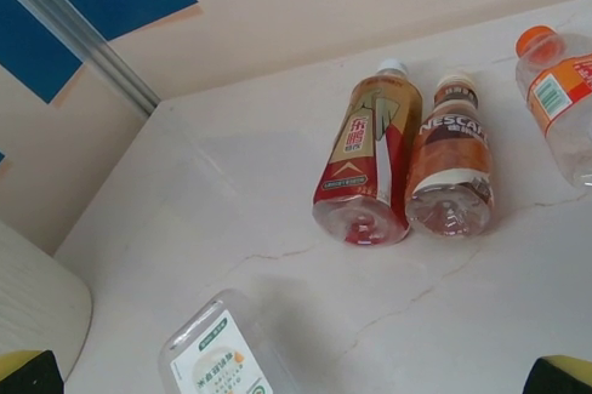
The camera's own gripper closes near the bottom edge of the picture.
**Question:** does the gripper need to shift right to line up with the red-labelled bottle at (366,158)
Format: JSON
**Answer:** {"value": true}

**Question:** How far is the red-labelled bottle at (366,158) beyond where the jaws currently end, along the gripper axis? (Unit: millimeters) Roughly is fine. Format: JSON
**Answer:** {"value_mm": 263}

